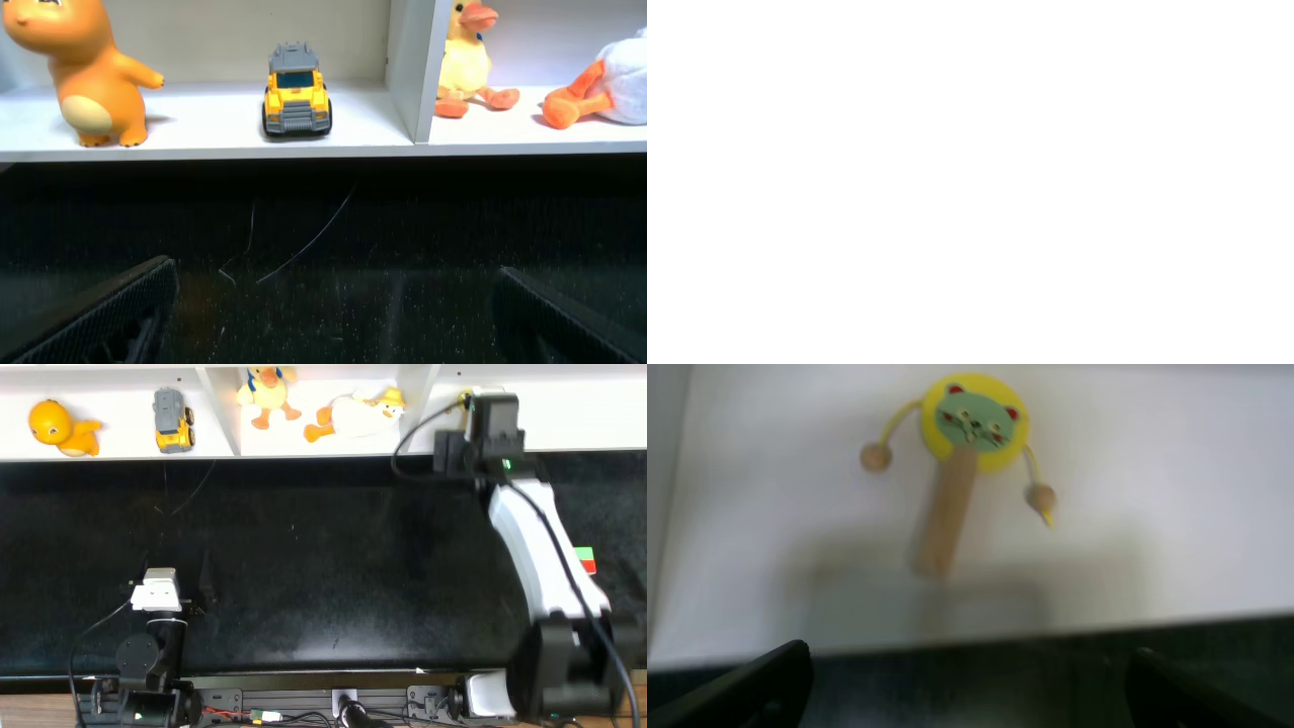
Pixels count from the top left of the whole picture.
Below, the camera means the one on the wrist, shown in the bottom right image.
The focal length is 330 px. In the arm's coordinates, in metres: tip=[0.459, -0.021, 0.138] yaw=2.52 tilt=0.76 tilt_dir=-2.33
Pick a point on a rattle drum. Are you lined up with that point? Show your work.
Rattle drum: at (954, 475)
Spot straight below the gripper: (958, 647)
Error right in the image ~ -0.005 m
Error up in the image ~ 0.070 m
Image right, in the arm's axes = (cos(yaw), sin(yaw)) = (cos(2.52), sin(2.52)) = (-0.813, 0.582)
Image up, in the arm's axes = (-sin(yaw), cos(yaw)) = (-0.582, -0.813)
Move = error right * image right + error up * image up = -0.005 * (-0.813, 0.582) + 0.070 * (-0.582, -0.813) = (-0.037, -0.060) m
Target = tip + move = (0.459, -0.021) + (-0.037, -0.060) = (0.422, -0.081) m
Length of the move = sqrt((-0.037)**2 + (-0.060)**2) = 0.070 m
Lined up (within 0.02 m)? 0.070 >= 0.02, so no
